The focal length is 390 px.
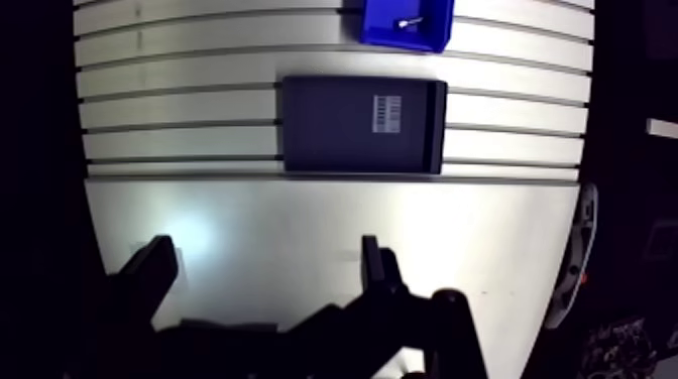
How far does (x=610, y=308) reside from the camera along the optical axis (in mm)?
1786

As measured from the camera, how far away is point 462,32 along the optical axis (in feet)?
1.524

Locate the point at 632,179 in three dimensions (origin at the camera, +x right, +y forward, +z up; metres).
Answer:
(1.488, 1.515, 0.101)

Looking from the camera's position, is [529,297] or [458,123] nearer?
[458,123]

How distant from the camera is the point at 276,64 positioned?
48.5 centimetres

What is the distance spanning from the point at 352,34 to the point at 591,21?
0.372 meters

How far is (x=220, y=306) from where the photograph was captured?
0.605 meters

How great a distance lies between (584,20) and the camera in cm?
44.5

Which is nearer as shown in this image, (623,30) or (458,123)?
(458,123)

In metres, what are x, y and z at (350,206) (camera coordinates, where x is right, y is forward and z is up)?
(0.022, 0.541, -0.009)

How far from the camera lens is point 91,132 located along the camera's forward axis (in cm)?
51.6

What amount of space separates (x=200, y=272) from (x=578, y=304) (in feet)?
6.579

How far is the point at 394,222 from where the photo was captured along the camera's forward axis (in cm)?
55.3

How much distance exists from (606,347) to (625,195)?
0.943 meters

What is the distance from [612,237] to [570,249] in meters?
1.466

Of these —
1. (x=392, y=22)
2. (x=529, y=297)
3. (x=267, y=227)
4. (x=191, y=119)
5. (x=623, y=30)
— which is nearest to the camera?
(x=392, y=22)

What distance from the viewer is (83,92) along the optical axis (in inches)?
19.22

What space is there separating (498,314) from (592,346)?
181.5 cm

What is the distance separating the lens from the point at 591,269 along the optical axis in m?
1.687

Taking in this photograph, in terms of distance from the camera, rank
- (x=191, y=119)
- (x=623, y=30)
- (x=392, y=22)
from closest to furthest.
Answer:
1. (x=392, y=22)
2. (x=191, y=119)
3. (x=623, y=30)

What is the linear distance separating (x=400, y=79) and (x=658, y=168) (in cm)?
190.5

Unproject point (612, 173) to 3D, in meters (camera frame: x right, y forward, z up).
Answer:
(1.334, 1.504, 0.126)

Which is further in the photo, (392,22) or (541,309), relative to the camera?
(541,309)
